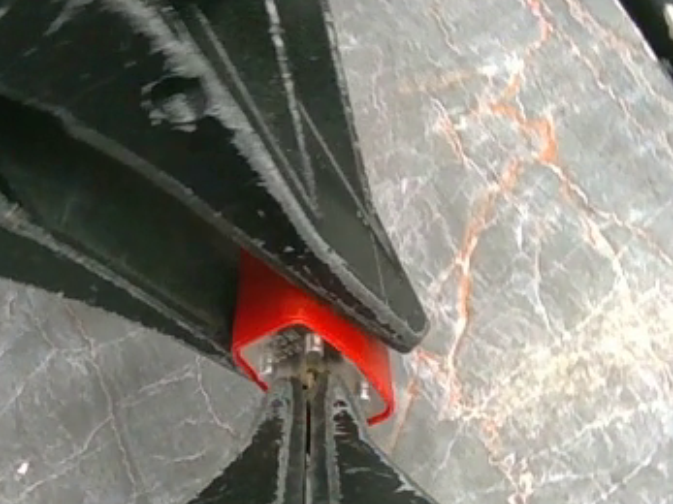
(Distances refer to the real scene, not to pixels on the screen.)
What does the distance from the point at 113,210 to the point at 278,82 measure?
36mm

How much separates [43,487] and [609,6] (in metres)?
0.225

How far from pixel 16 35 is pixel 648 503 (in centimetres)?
18.5

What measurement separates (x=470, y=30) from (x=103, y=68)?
0.620 feet

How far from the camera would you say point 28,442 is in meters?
0.251

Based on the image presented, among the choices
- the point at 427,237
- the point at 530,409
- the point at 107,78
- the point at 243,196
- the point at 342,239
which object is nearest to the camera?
the point at 107,78

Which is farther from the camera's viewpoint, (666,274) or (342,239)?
(666,274)

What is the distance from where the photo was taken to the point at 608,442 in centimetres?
21.6

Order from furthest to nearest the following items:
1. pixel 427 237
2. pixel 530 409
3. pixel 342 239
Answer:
pixel 427 237 → pixel 530 409 → pixel 342 239

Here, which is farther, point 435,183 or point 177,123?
point 435,183

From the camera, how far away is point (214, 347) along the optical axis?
0.154 metres

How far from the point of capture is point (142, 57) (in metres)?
0.102

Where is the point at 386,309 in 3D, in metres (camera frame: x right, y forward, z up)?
(0.009, 0.155, -0.011)

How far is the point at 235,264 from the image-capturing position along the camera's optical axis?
165 millimetres

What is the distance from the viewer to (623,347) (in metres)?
0.224

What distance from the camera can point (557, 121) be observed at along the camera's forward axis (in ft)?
0.825

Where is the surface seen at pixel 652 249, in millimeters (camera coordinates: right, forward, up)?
(87, 232, 1)

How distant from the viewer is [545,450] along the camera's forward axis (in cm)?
21.8

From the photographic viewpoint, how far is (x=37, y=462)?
0.814ft

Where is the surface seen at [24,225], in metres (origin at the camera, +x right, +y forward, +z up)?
(-0.047, 0.125, 0.004)

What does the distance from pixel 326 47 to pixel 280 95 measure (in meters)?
0.023

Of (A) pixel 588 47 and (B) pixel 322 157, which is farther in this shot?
(A) pixel 588 47

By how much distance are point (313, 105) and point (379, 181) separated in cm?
9.4
